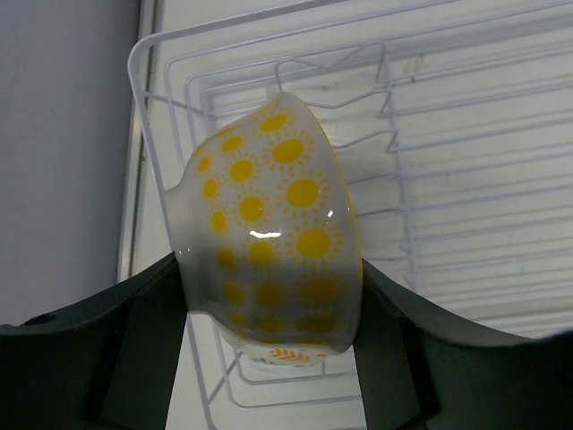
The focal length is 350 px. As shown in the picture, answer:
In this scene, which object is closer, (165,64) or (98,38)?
(98,38)

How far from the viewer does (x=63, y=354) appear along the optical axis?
0.197 ft

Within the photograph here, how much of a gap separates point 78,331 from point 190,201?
0.060 metres

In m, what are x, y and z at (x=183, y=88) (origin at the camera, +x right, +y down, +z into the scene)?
(-0.101, -0.129, 0.349)

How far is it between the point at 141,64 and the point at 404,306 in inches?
14.33

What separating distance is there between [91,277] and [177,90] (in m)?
0.219

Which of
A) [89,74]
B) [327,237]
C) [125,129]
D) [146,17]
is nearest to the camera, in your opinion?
[327,237]

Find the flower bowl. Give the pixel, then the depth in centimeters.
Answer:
(277, 197), 10.6 centimeters

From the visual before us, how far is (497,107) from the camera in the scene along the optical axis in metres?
0.327

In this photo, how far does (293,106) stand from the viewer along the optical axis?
0.396 ft

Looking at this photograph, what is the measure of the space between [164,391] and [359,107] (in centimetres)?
29.8

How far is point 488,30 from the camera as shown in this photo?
31.7 centimetres

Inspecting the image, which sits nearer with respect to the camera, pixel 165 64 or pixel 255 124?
pixel 255 124

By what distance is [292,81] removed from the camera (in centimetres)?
33.9

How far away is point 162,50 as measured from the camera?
347mm

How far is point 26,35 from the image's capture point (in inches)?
9.79

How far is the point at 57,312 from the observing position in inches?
3.27

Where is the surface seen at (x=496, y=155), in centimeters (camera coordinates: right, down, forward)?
(20.2, -5.9, 33.2)
